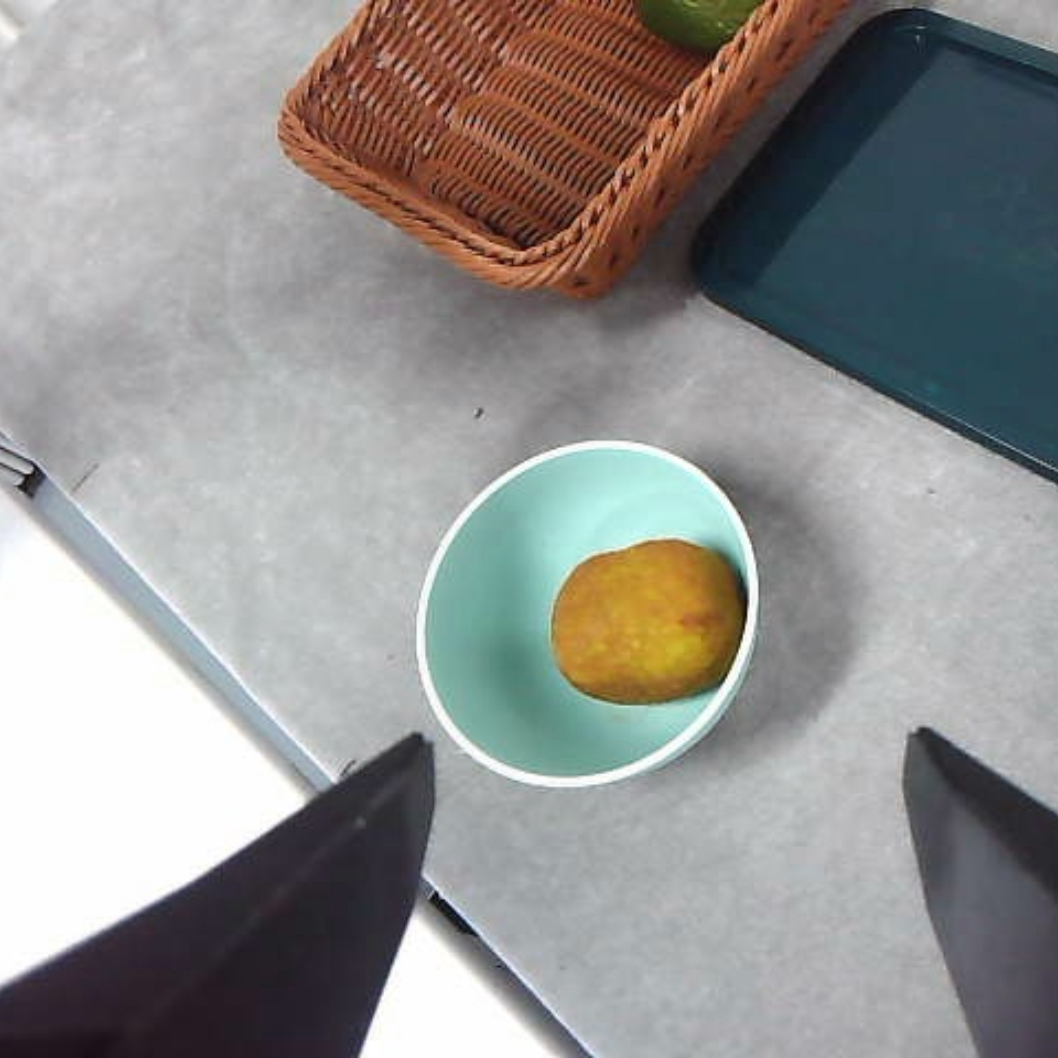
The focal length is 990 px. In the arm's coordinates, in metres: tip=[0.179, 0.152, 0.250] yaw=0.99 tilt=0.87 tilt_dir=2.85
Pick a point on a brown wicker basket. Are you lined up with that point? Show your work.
Brown wicker basket: pixel (541, 120)
Spot straight below the gripper: (890, 919)
Gap right in the picture ≈ -0.133 m
Gap up in the picture ≈ 0.359 m
Picture right, in the arm's axes = (cos(yaw), sin(yaw)) = (cos(0.99), sin(0.99)) = (0.549, 0.836)
Picture up, in the arm's axes = (-sin(yaw), cos(yaw)) = (-0.836, 0.549)
Move = gap right × picture right + gap up × picture up = -0.133 × (0.549, 0.836) + 0.359 × (-0.836, 0.549) = (-0.373, 0.086) m
Goal = tip + move = (0.179, 0.152) + (-0.373, 0.086) = (-0.194, 0.238) m
Distance to move = √((-0.373)² + 0.086²) = 0.383 m
Lined up (within 0.02 m)? 0.383 ≥ 0.02, so no
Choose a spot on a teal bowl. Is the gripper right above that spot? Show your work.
Teal bowl: pixel (468, 642)
Spot straight below the gripper: (890, 919)
Gap right in the picture ≈ -0.137 m
Gap up in the picture ≈ 0.090 m
Picture right, in the arm's axes = (cos(yaw), sin(yaw)) = (cos(0.99), sin(0.99)) = (0.549, 0.836)
Picture up, in the arm's axes = (-sin(yaw), cos(yaw)) = (-0.836, 0.549)
Move = gap right × picture right + gap up × picture up = -0.137 × (0.549, 0.836) + 0.090 × (-0.836, 0.549) = (-0.150, -0.065) m
Goal = tip + move = (0.179, 0.152) + (-0.150, -0.065) = (0.029, 0.087) m
Distance to move = √((-0.150)² + (-0.065)²) = 0.163 m
Lined up (within 0.02 m)? 0.163 ≥ 0.02, so no
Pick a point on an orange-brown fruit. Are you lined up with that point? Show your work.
Orange-brown fruit: pixel (651, 624)
Spot straight below the gripper: (890, 919)
Gap right in the picture ≈ -0.064 m
Gap up in the picture ≈ 0.086 m
Picture right, in the arm's axes = (cos(yaw), sin(yaw)) = (cos(0.99), sin(0.99)) = (0.549, 0.836)
Picture up, in the arm's axes = (-sin(yaw), cos(yaw)) = (-0.836, 0.549)
Move = gap right × picture right + gap up × picture up = -0.064 × (0.549, 0.836) + 0.086 × (-0.836, 0.549) = (-0.107, -0.006) m
Goal = tip + move = (0.179, 0.152) + (-0.107, -0.006) = (0.072, 0.146) m
Distance to move = √((-0.107)² + (-0.006)²) = 0.107 m
Lined up (within 0.02 m)? 0.107 ≥ 0.02, so no
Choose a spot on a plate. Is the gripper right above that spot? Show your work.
Plate: pixel (1045, 265)
Spot straight below the gripper: (890, 919)
Gap right in the picture ≈ 0.079 m
Gap up in the picture ≈ 0.233 m
Picture right, in the arm's axes = (cos(yaw), sin(yaw)) = (cos(0.99), sin(0.99)) = (0.549, 0.836)
Picture up, in the arm's axes = (-sin(yaw), cos(yaw)) = (-0.836, 0.549)
Move = gap right × picture right + gap up × picture up = 0.079 × (0.549, 0.836) + 0.233 × (-0.836, 0.549) = (-0.151, 0.194) m
Goal = tip + move = (0.179, 0.152) + (-0.151, 0.194) = (0.028, 0.346) m
Distance to move = √((-0.151)² + 0.194²) = 0.246 m
Lined up (within 0.02 m)? 0.246 ≥ 0.02, so no
